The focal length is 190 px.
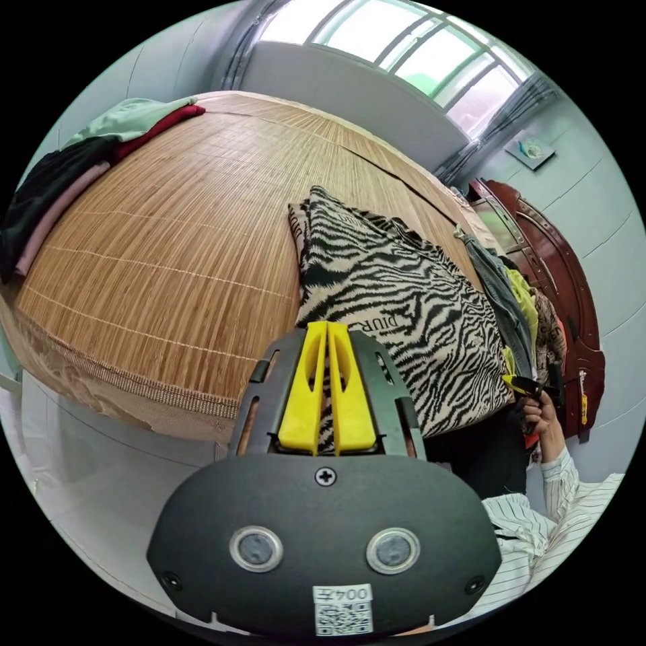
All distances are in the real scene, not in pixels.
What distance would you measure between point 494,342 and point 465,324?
0.625ft

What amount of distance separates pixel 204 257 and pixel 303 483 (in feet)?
0.755

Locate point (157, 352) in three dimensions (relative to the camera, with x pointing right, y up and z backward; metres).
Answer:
(-0.155, -0.022, -0.132)

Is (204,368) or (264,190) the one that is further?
(264,190)

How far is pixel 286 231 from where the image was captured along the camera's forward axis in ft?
0.809

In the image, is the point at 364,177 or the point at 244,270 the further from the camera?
the point at 364,177

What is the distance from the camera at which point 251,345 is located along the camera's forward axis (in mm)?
174

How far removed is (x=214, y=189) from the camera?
223mm

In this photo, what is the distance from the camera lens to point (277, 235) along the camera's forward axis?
0.237 metres

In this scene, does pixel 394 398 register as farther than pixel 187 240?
No

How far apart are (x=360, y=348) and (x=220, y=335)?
135 mm

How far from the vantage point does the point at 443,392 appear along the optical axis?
0.814 feet

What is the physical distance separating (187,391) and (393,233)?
450 mm

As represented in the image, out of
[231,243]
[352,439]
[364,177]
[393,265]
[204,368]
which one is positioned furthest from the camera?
[364,177]

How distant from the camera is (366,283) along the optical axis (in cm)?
25.5

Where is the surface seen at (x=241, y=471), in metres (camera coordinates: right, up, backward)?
(-0.026, -0.043, -0.045)

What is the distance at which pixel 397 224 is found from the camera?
384 millimetres

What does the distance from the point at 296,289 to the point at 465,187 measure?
2.673 m

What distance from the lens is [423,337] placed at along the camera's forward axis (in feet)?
0.857

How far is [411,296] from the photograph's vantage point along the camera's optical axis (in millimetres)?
290

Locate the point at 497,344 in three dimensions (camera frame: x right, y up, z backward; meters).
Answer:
(0.492, -0.043, -0.415)

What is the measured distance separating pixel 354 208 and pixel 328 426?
374 mm

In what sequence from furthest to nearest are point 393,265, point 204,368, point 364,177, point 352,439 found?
1. point 364,177
2. point 393,265
3. point 204,368
4. point 352,439
